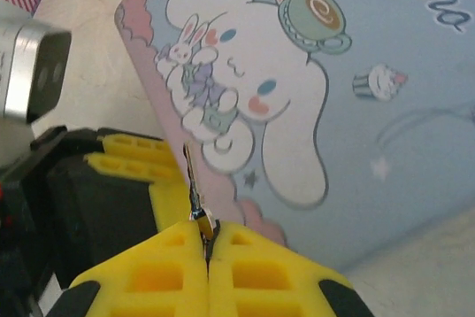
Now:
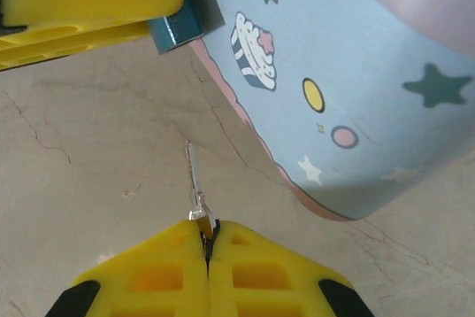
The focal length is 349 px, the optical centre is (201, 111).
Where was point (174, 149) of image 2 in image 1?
hidden
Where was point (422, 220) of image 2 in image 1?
[417, 293]
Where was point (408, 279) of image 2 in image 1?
out of view
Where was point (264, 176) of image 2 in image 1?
hidden
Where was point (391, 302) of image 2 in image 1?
out of view
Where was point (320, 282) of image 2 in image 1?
on the gripper
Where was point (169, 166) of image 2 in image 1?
hidden
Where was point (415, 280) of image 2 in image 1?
out of view
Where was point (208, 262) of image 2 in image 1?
on the gripper
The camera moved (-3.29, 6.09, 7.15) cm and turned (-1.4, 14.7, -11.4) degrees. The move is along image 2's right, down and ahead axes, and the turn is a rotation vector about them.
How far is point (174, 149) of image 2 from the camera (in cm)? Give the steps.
In image 1: hidden, so can't triangulate
Estimated depth ≈ 15.3 cm
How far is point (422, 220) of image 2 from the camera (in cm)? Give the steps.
In image 1: (417, 293)
Lens distortion: small
Without the rotation = (417, 293) rotated by (1.4, -14.7, 11.4) degrees = (273, 291)
Disparity in x = 273 − 422 = -149 px
Pixels from centre = 273 − 201 = 72 px
Depth = (focal length × move right − pixels from centre × move ahead) ÷ disparity = (349 × (-3.29) − 72 × 7.15) ÷ (-149) = (-1148.21 − 514.8) ÷ (-149) = -1663.01 ÷ (-149) = 11.2 cm
